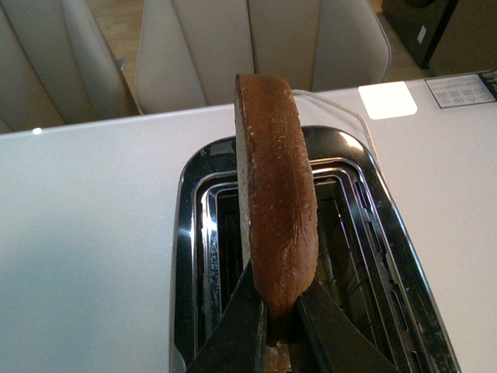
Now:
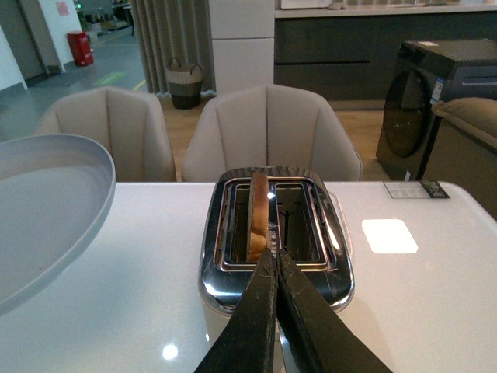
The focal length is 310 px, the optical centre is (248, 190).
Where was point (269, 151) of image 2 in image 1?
[256, 44]
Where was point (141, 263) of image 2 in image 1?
[104, 264]
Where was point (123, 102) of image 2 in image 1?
out of view
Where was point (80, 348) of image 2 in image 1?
out of view
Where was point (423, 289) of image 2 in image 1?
[495, 259]
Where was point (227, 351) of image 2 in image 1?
on the gripper
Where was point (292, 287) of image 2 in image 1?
on the gripper
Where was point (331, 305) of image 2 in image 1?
on the gripper
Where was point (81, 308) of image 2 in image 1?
[34, 349]
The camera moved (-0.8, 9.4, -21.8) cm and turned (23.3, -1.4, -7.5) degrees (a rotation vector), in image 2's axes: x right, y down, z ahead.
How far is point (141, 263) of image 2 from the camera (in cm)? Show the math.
Same point in image 1: (104, 264)
Lens distortion: small
Without the rotation = (104, 264) rotated by (-23.3, 1.4, 7.5) degrees = (67, 394)
Parallax in y = 394 − 263 = 131 px
Pixels from centre = 394 − 190 = 204 px
Depth = (focal length × move down − pixels from centre × move ahead) / parallax = (310 × 9.4 − 204 × (-21.8)) / 131 = (2914 − (-4447.2)) / 131 = 7361.2 / 131 = 56.2 cm
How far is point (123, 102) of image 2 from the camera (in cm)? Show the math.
Same point in image 1: out of view, so can't triangulate
Depth by eye ≈ 93.9 cm
